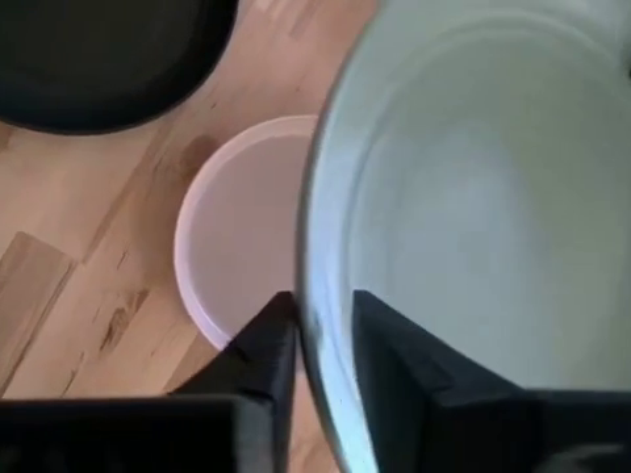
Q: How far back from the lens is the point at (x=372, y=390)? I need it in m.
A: 0.086
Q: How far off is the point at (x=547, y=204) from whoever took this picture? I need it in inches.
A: 6.0
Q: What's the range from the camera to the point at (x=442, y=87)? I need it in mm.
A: 129
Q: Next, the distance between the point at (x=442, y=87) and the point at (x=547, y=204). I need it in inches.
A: 2.3
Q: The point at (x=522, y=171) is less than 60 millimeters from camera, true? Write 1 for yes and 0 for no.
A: 0
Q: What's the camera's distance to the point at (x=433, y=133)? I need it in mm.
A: 132
